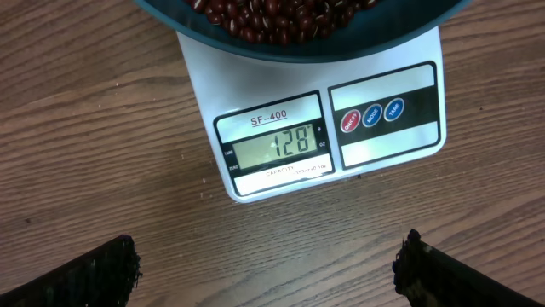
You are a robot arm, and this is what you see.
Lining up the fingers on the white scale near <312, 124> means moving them 26mm to the right and 12mm up.
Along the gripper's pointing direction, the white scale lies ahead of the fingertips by 96mm.
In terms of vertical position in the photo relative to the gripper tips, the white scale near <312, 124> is further up.
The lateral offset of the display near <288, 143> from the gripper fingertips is 10mm to the right.
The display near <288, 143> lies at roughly 180mm from the camera.
